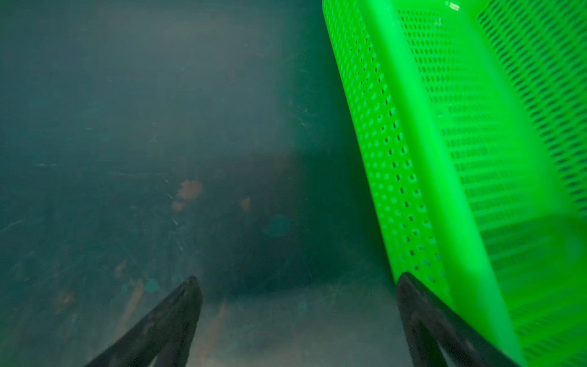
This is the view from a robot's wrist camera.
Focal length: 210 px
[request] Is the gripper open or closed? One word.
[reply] Open
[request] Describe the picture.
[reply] A bright green plastic basket with small holes sits on a dark, scuffed surface, with two dark gripper fingers at the bottom edge.
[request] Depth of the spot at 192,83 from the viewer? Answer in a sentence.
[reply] The spot at 192,83 appears at a camera distance of 173 mm.
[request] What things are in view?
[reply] A green basket, a dark worn surface and two black gripper fingertips are in view.
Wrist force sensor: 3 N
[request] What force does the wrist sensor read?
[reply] 3 N
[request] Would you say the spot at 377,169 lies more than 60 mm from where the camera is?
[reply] yes
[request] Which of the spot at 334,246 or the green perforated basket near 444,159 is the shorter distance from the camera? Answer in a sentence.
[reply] Of the spot at 334,246 and the green perforated basket near 444,159, the shallower in depth is the green perforated basket near 444,159.
